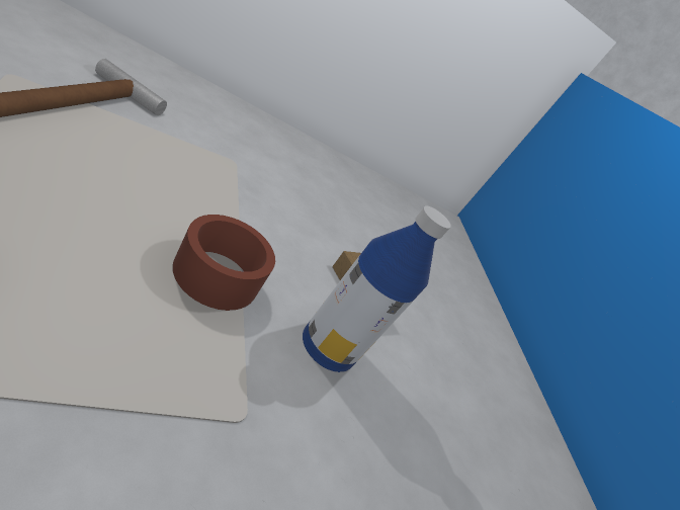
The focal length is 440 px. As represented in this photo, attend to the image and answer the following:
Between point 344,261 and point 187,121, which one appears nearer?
point 344,261

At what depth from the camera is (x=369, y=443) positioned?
0.426 m

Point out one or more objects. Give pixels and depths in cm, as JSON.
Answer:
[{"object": "hammer", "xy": [38, 99], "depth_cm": 50.6}, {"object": "bottle", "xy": [373, 292], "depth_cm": 41.1}]

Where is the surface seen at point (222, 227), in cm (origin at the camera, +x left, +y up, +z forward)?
(13.1, 3.1, 48.1)

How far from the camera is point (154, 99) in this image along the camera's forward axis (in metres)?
0.649

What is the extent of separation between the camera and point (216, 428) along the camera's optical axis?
353mm

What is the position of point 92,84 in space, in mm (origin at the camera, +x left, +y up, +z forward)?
(335, 230, 584)

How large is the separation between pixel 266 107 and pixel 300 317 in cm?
58.2

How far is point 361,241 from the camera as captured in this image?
0.722m

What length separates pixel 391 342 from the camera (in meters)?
0.563

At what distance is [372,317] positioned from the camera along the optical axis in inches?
16.68

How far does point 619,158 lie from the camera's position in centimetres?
72.6

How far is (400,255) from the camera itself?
1.309 feet

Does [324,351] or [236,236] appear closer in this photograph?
[324,351]

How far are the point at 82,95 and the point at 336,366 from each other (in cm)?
47.6

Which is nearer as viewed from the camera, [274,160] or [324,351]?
[324,351]

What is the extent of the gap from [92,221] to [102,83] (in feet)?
0.885

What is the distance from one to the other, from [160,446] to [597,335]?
59.0 centimetres
